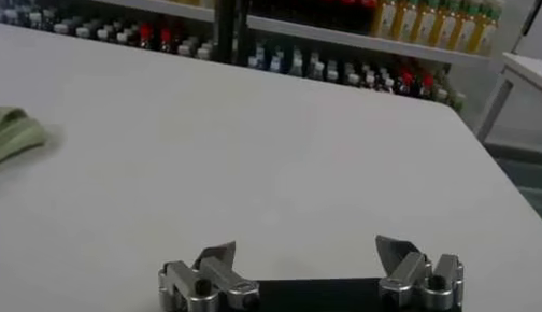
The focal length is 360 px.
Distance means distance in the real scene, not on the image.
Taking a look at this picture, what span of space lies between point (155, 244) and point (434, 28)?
1.257m

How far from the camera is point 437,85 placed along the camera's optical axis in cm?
135.5

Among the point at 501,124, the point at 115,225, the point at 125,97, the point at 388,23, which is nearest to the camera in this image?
the point at 115,225

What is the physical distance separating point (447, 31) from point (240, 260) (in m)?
1.253

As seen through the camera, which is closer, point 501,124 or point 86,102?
point 86,102

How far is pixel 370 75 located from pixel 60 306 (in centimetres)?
130.7

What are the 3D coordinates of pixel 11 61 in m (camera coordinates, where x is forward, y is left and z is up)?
(0.511, 0.347, 0.125)

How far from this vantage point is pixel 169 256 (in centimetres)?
26.7

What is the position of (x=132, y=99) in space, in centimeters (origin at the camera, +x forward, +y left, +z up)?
(46.7, 17.3, 7.0)

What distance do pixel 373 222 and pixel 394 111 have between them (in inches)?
10.85

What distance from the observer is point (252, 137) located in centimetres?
42.9

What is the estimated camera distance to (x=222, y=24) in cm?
119.2

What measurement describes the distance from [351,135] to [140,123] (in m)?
0.258

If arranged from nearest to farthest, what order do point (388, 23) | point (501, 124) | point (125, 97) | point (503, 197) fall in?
point (503, 197), point (125, 97), point (388, 23), point (501, 124)

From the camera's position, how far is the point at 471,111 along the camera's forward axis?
1.413 metres

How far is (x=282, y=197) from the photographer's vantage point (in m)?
0.342

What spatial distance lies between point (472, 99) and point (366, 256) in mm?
1412

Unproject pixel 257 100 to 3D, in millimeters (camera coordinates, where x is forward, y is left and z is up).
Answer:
(516, 18, 78)

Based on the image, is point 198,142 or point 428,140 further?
point 428,140

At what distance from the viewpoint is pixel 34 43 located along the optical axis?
57.2 cm

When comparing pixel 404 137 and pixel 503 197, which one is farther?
pixel 404 137

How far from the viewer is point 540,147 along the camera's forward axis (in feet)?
6.751

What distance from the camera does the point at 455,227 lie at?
0.335m
